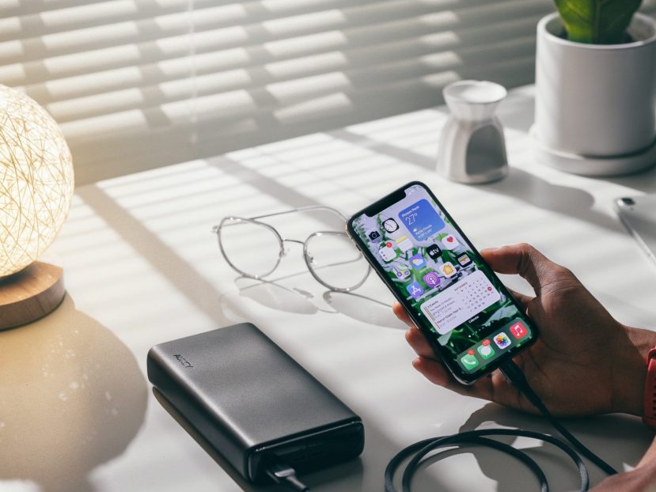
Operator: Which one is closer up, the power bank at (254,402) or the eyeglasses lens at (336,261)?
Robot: The power bank.
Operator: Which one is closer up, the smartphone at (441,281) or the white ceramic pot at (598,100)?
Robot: The smartphone.
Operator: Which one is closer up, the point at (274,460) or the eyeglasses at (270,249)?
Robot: The point at (274,460).
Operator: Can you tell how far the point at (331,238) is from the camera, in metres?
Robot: 1.186 metres.
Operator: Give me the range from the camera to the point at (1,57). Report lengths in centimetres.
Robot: 130.9 centimetres.
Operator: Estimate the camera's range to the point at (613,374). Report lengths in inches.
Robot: 38.9 inches.
